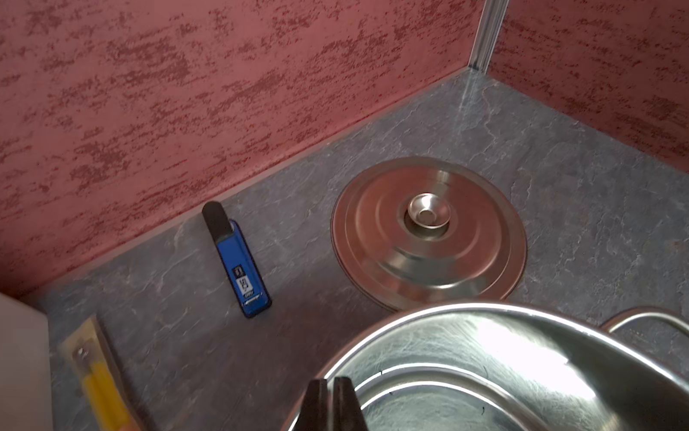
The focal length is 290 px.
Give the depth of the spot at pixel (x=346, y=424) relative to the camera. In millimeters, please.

71 millimeters

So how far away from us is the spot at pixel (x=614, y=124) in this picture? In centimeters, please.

57.9 centimeters

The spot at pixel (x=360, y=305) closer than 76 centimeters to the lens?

yes

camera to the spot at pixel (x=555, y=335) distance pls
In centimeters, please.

18.1 centimeters

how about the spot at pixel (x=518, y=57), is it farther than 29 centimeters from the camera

yes

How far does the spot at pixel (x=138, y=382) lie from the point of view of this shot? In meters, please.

0.311 meters

